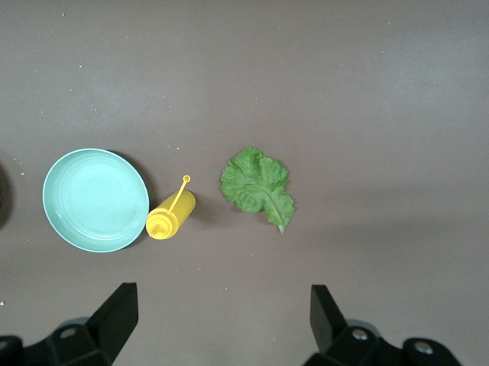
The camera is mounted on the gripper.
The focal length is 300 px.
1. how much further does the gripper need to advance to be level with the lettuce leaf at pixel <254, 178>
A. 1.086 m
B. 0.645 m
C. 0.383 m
C.
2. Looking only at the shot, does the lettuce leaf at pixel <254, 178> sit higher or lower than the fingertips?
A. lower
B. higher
B.
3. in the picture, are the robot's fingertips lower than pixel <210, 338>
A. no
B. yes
A.
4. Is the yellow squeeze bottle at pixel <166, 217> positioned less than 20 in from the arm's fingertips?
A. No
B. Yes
B.
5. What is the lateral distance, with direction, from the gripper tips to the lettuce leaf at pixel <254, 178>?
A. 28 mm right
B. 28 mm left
A.
